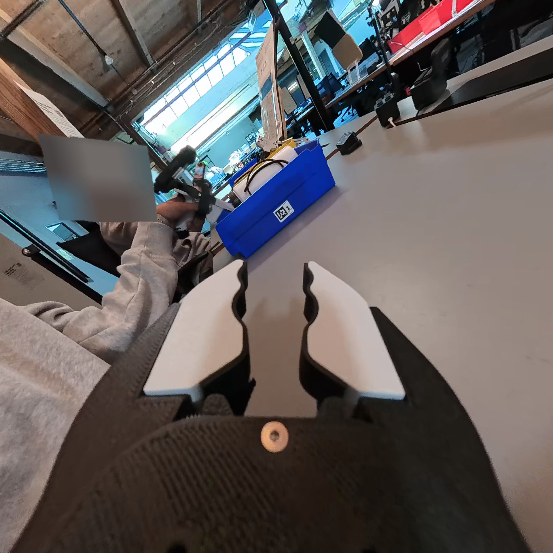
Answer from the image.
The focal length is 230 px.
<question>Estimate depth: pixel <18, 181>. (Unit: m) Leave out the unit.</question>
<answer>3.858</answer>
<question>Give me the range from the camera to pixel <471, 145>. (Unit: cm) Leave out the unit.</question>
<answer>31.2</answer>
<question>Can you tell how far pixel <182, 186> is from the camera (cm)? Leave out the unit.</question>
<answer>50.9</answer>
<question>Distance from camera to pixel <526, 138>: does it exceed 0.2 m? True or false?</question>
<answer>True</answer>
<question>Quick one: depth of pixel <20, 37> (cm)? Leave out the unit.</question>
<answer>249.7</answer>
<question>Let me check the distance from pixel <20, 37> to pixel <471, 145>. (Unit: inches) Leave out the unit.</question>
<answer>174.4</answer>
